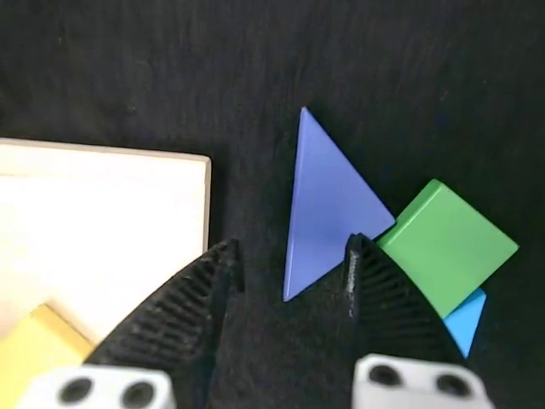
**Question:** Checking: how far is the green square seen at x=447, y=243 from the blue-violet triangle seen at x=328, y=205?
**Answer:** 4.1 cm

**Question:** How much is the distance from the point at x=259, y=162 to the point at x=72, y=31?
**Answer:** 7.1 cm

**Question:** Checking: how far is the green square seen at x=447, y=243 from my camera right now?
**Answer:** 12.7 cm

**Question:** In this picture, how far from the camera is the point at x=259, y=162?
**Answer:** 13.0 cm

**Question:** I need the actual distance from the point at x=146, y=152 to the point at x=68, y=198, not the on-screen one.
**Answer:** 3.4 cm

**Question:** Using depth, how far is the point at x=131, y=96 from the point at x=462, y=308?
**Answer:** 13.2 cm

**Question:** In this picture, how far from the camera is the point at x=131, y=96?
**Answer:** 12.6 cm

**Question:** The blue-violet triangle seen at x=328, y=205: more than 30 cm from the lens or not?
**Answer:** no

